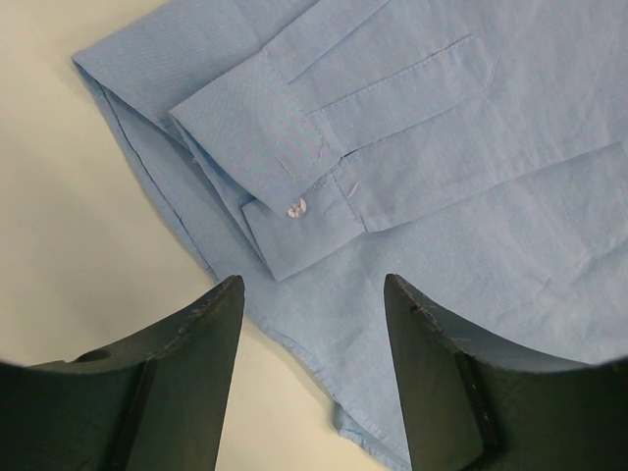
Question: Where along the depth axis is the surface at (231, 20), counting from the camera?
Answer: roughly 0.193 m

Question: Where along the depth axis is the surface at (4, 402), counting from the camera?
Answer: roughly 0.041 m

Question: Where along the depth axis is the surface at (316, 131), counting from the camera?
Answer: roughly 0.205 m

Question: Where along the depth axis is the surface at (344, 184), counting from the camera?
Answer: roughly 0.211 m

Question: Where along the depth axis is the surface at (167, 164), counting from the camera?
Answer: roughly 0.202 m

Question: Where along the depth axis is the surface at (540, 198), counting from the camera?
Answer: roughly 0.223 m

